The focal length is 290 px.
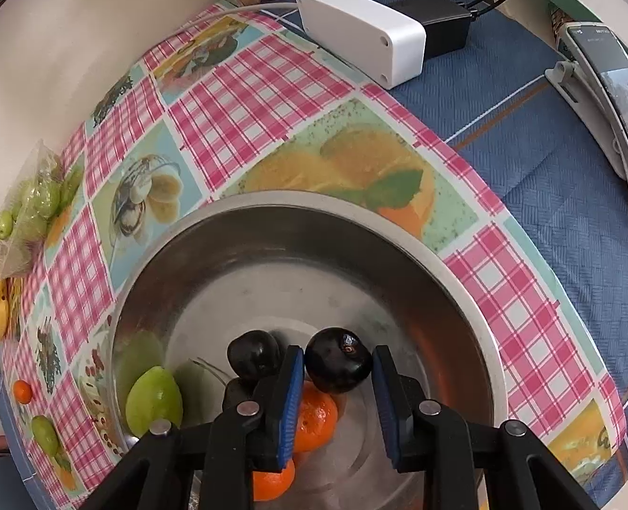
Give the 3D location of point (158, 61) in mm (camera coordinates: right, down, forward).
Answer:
(-198, -246, 264)

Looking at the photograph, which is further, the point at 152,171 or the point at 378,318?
the point at 152,171

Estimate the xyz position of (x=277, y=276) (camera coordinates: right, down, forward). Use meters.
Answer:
(-0.020, 0.012, 0.160)

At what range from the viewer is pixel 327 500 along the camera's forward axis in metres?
0.13

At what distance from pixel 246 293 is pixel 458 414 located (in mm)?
128

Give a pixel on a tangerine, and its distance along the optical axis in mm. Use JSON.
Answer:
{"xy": [312, 416], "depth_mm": 114}

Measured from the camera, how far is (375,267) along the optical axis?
0.437 feet

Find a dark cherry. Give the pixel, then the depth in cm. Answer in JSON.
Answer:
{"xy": [338, 365], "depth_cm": 11.0}

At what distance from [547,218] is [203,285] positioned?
0.697ft

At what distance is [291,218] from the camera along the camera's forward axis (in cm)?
13.9

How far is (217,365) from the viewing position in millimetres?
162

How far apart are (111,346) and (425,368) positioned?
19.1cm

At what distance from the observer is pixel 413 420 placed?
0.229ft

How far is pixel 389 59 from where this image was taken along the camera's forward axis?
14.4 cm

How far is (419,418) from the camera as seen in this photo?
68mm

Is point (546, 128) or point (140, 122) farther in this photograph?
point (140, 122)

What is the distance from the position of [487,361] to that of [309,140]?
0.16 m

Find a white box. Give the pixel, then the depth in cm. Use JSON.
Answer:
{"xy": [364, 34], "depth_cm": 14.3}

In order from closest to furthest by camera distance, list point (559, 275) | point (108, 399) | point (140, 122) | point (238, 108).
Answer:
point (559, 275), point (108, 399), point (238, 108), point (140, 122)

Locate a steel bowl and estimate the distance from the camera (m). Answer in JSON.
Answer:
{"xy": [317, 220], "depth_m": 0.134}

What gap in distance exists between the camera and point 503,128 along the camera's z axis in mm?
145
